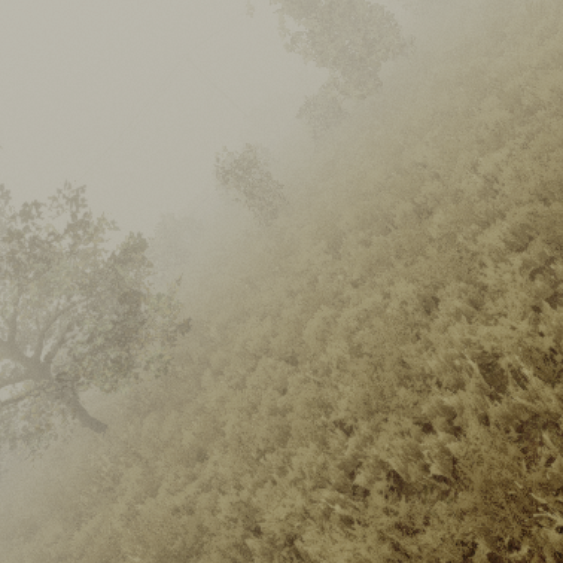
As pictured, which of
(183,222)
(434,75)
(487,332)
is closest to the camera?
(487,332)

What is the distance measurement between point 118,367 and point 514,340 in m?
9.23

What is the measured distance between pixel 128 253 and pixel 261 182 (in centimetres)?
570

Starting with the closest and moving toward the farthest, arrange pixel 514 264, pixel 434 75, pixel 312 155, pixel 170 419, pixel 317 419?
1. pixel 514 264
2. pixel 317 419
3. pixel 170 419
4. pixel 434 75
5. pixel 312 155

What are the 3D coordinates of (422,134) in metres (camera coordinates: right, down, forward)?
(3.39, -3.54, 10.86)

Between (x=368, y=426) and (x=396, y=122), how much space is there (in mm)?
10079

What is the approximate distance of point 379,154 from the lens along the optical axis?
488 inches

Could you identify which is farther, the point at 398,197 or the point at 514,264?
the point at 398,197

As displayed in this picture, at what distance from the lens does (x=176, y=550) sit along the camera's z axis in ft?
24.2

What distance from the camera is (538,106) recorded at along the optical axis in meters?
7.66

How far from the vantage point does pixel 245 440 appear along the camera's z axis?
7486mm

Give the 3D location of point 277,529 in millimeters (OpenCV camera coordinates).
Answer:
(-14, 2508, 5403)

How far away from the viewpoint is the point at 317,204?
13008mm

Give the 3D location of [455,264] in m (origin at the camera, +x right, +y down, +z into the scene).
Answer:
(2.28, -0.25, 6.15)

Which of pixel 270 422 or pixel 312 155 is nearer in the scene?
pixel 270 422

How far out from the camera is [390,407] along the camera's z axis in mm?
5488

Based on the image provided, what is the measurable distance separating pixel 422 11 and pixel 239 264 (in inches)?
608

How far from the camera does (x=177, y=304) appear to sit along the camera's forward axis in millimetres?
12586

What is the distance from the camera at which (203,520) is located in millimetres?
7002

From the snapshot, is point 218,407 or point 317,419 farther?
point 218,407

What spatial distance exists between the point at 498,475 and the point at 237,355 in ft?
23.8
